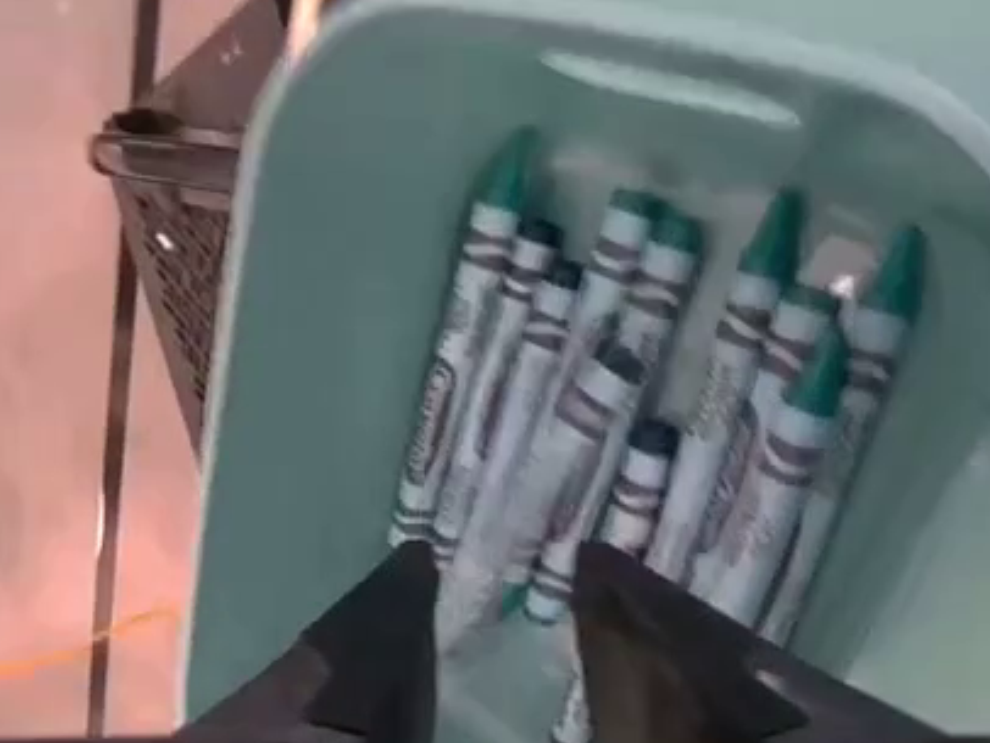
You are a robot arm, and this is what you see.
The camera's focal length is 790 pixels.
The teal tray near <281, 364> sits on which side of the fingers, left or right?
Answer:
Left.
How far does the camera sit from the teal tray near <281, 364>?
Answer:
About 136 millimeters.
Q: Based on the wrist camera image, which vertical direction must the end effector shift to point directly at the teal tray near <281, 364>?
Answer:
Up.
